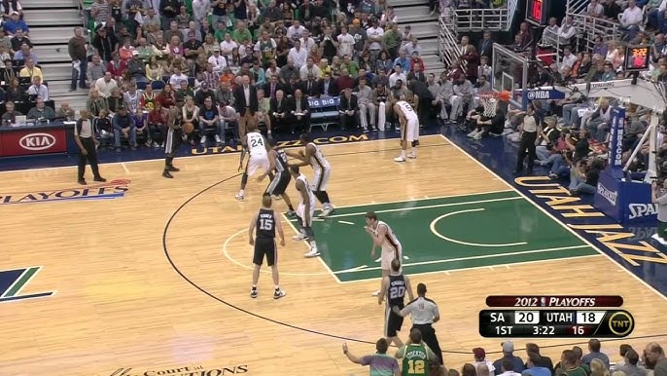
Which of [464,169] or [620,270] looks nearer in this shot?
[620,270]

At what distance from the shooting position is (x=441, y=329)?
18031 mm

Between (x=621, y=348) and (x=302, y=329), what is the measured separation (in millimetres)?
5321

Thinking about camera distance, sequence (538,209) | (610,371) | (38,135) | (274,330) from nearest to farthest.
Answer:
(610,371), (274,330), (538,209), (38,135)

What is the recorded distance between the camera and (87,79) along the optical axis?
30.9 metres

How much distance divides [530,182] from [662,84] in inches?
157

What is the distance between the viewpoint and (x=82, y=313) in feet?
62.1

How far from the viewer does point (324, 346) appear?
17.6 m

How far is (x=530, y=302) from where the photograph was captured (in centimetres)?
1205

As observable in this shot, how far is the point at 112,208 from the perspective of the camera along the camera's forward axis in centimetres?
2405

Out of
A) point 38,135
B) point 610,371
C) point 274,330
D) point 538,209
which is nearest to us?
point 610,371

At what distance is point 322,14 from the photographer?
3347 cm

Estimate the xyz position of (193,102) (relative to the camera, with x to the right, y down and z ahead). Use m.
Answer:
(-3.35, -2.04, 28.94)

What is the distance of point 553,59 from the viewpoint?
32125mm

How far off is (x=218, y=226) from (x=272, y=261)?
4117 millimetres

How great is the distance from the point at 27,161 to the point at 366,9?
10.9 m

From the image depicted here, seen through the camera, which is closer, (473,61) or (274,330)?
(274,330)

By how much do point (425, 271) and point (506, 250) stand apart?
1834 mm

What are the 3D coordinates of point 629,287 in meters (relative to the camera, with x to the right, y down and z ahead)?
(4.78, 1.61, 19.45)

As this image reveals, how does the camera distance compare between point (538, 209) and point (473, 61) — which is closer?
point (538, 209)

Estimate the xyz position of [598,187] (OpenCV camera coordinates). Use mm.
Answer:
(5166, -9, 23500)

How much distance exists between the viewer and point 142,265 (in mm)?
20891

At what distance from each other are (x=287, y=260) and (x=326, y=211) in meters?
2.49
